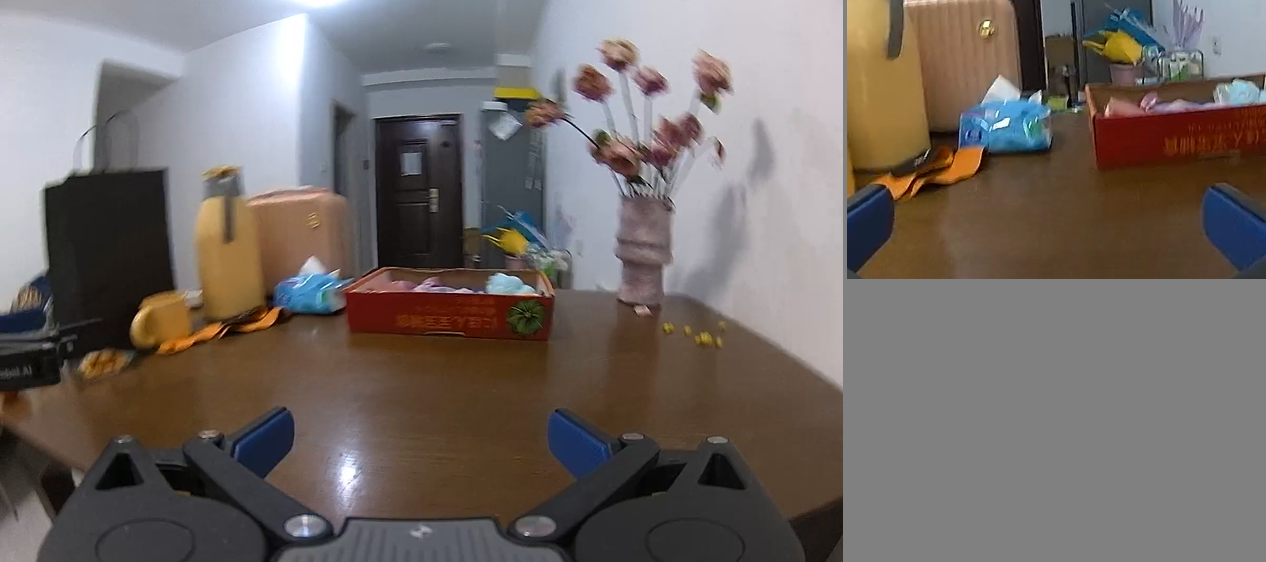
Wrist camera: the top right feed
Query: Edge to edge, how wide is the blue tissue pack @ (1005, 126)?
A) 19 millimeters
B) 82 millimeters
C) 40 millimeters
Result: B)
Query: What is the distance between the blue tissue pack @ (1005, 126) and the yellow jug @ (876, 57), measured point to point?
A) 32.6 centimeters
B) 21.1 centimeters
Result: B)
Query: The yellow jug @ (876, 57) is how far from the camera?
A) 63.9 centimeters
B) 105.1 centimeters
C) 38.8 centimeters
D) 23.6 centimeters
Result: A)
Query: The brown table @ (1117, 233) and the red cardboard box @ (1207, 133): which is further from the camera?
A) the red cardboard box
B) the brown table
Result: A)
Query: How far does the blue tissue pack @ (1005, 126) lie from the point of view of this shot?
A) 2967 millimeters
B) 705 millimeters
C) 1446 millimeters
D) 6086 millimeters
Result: B)
